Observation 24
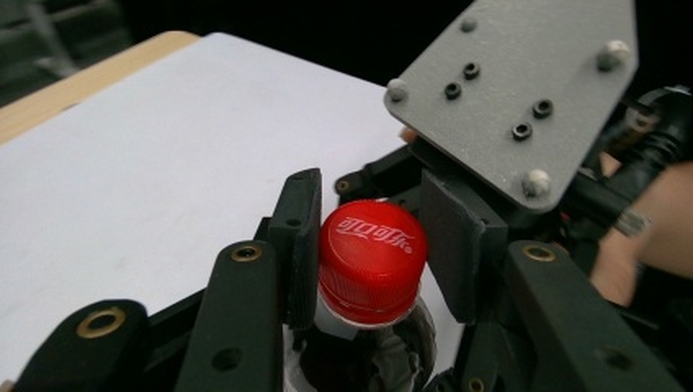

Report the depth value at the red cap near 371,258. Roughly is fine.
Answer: 4 in.
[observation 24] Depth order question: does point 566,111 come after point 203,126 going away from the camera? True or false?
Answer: False.
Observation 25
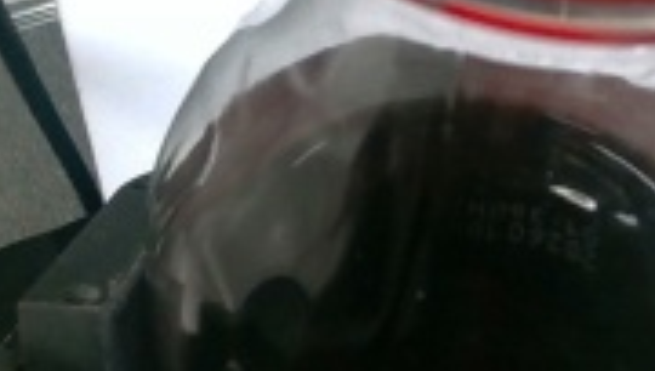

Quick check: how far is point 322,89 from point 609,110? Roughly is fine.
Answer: 1 in.
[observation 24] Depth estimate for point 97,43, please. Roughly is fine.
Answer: 66 in.
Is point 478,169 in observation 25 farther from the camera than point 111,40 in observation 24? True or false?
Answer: False.
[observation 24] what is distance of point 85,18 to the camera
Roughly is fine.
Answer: 71 in.
